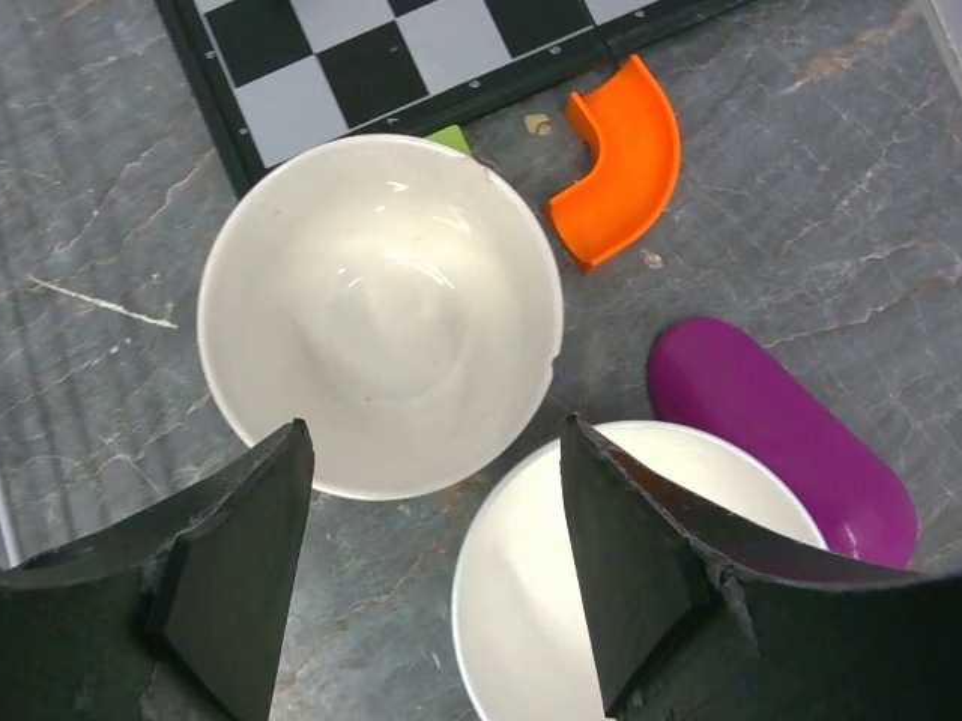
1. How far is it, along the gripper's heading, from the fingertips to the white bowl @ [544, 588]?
0.9 cm
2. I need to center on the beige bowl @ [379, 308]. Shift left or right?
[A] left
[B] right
A
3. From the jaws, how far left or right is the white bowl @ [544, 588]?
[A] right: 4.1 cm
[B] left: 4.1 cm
A
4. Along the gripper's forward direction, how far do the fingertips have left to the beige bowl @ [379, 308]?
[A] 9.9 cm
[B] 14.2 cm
A
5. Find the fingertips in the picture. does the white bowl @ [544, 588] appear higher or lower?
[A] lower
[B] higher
A
